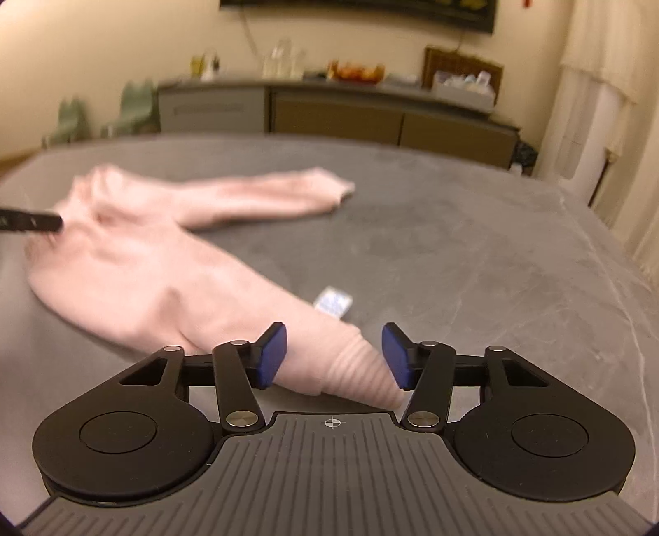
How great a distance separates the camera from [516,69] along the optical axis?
1216 millimetres

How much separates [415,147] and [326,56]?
0.705m

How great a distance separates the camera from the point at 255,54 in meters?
1.338

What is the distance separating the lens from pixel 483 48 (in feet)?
3.894

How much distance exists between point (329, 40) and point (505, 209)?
144.7 cm

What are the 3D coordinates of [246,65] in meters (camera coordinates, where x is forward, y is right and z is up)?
(1.377, -0.499, 1.091)

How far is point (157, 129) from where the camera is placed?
150.6cm

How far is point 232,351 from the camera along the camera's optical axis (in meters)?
0.092

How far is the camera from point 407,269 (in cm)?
24.3

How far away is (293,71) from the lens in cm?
121.3

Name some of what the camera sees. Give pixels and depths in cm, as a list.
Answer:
- cuff (358, 371): 13.3 cm
- pink trousers (136, 272): 19.5 cm

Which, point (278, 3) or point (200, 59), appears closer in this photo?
point (278, 3)

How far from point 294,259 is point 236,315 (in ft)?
0.296

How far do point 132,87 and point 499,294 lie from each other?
83.17 inches

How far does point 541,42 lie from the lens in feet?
3.483

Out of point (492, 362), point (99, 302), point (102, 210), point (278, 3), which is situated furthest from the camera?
point (278, 3)

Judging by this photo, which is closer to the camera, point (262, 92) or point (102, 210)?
point (102, 210)

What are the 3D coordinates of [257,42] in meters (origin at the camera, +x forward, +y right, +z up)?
(1.293, -0.430, 1.191)
